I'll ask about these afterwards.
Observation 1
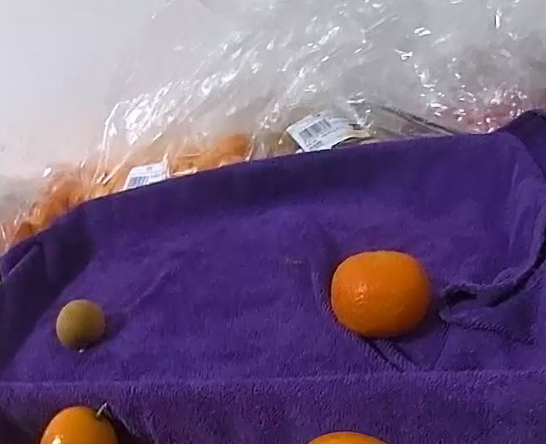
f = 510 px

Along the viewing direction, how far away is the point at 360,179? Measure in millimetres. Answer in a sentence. The point at 360,179 appears at a camera distance of 317 mm.
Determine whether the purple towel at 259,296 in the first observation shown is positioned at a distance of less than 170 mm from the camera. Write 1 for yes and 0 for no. 0
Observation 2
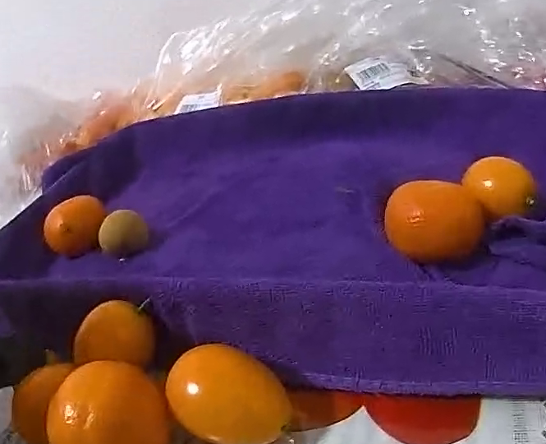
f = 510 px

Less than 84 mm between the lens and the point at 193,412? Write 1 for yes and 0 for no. 0
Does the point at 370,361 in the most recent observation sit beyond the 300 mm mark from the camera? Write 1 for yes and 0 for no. 0
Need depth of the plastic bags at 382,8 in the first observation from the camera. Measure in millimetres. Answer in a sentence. As far as I can tell, the plastic bags at 382,8 in the first observation is 375 mm from the camera.
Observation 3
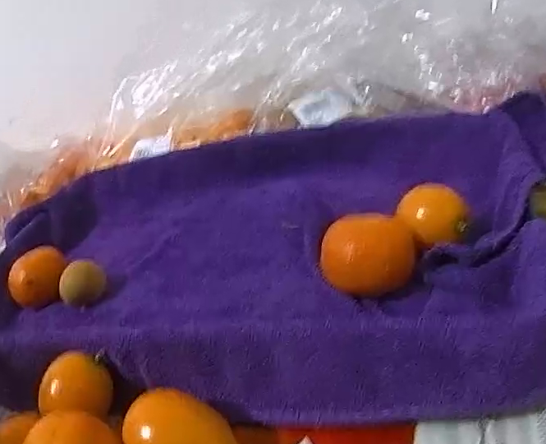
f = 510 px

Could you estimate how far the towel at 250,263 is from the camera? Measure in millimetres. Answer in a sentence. The range from the camera to the towel at 250,263 is 267 mm.
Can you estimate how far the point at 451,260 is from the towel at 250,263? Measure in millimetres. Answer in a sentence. The distance from the towel at 250,263 to the point at 451,260 is 107 mm.
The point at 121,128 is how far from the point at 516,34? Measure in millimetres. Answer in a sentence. The segment joining the point at 516,34 and the point at 121,128 has a length of 356 mm.
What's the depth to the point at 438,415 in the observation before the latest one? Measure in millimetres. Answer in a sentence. The camera's distance to the point at 438,415 in the observation before the latest one comes out to 144 mm.
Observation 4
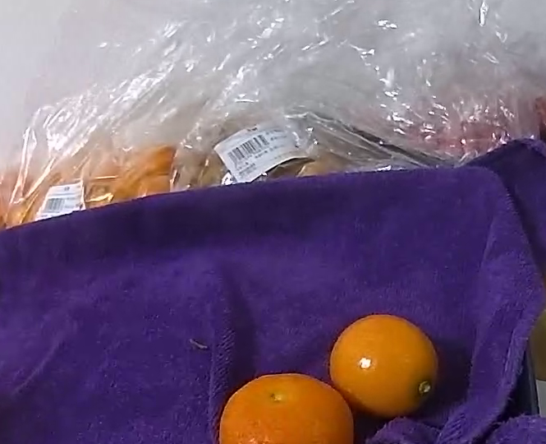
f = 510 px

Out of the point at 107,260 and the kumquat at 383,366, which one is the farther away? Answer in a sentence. Measured from the camera, the farther of the point at 107,260 and the kumquat at 383,366 is the point at 107,260.
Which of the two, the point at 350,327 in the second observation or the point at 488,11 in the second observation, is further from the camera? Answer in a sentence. Seen from the camera, of the point at 350,327 in the second observation and the point at 488,11 in the second observation the further one is the point at 488,11 in the second observation.
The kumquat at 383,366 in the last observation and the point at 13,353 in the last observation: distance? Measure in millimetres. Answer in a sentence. As the crow flies, the kumquat at 383,366 in the last observation to the point at 13,353 in the last observation is 211 mm.
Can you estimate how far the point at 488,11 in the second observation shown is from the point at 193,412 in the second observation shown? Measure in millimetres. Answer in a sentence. The direct distance between the point at 193,412 in the second observation shown and the point at 488,11 in the second observation shown works out to 353 mm.
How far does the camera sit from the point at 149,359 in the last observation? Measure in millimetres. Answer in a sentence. Measured from the camera, the point at 149,359 in the last observation is 213 mm away.
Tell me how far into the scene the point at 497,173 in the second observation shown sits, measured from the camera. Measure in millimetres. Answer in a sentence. Seen from the camera, the point at 497,173 in the second observation shown lies at a depth of 206 mm.
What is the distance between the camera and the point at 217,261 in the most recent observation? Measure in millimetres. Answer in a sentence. The distance between the lens and the point at 217,261 in the most recent observation is 262 mm.
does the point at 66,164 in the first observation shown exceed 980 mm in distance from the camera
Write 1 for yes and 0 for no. 0
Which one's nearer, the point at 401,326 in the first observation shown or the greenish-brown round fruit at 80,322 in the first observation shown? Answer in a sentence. Of the point at 401,326 in the first observation shown and the greenish-brown round fruit at 80,322 in the first observation shown, the one in front from the camera's view is the point at 401,326 in the first observation shown.
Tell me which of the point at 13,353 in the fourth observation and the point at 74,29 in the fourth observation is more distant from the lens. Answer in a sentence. Comparing the point at 13,353 in the fourth observation with the point at 74,29 in the fourth observation, the object at greater depth is the point at 74,29 in the fourth observation.
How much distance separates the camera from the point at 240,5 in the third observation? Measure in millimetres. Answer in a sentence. Relative to the camera, the point at 240,5 in the third observation sits at a depth of 449 mm.
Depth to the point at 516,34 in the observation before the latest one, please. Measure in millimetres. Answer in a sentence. The point at 516,34 in the observation before the latest one appears at a camera distance of 306 mm.
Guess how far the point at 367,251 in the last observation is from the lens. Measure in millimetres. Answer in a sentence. Along the camera's viewing axis, the point at 367,251 in the last observation is 230 mm out.
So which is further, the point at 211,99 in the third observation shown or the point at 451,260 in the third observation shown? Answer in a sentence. As for the point at 211,99 in the third observation shown and the point at 451,260 in the third observation shown, the farther away is the point at 211,99 in the third observation shown.
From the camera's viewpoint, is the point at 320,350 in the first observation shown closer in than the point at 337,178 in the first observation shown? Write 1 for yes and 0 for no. 1
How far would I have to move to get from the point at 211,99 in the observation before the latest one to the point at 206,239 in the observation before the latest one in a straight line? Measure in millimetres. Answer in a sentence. The vector from the point at 211,99 in the observation before the latest one to the point at 206,239 in the observation before the latest one has a length of 193 mm.
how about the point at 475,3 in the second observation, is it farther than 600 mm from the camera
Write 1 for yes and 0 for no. 0
